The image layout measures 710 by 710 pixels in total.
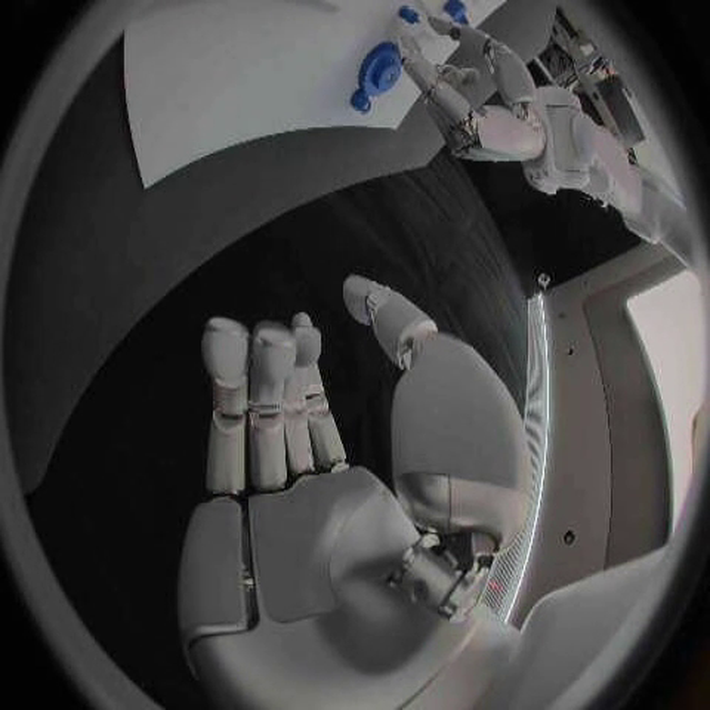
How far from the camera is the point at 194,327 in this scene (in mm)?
225

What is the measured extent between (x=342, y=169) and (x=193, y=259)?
0.28 metres

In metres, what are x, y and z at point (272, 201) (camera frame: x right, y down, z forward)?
(-0.112, -0.179, 0.246)

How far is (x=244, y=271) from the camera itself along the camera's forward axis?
273 millimetres

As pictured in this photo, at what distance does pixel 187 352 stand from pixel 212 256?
11.6 cm

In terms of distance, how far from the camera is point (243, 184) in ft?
0.57

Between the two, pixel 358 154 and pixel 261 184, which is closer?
pixel 261 184

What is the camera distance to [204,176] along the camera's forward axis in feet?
0.41

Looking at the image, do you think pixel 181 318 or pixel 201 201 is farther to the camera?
pixel 181 318

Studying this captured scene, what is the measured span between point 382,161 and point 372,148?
9.9 cm

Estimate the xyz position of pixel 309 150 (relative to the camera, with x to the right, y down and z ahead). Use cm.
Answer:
(-5.3, -21.6, 20.6)

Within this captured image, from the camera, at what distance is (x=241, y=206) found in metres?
0.20

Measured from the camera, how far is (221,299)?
25.0 centimetres

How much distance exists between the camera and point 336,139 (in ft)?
0.72

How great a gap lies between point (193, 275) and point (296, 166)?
18.8 cm

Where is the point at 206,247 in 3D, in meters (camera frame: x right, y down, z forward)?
(-0.187, -0.111, 0.205)

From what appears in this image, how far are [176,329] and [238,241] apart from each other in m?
0.14

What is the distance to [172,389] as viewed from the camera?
20.4cm

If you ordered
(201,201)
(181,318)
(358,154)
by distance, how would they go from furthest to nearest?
(358,154) → (181,318) → (201,201)

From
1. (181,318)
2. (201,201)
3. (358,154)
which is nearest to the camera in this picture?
(201,201)

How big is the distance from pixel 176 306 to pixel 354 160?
35.3 centimetres

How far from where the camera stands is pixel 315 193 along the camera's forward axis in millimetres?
314
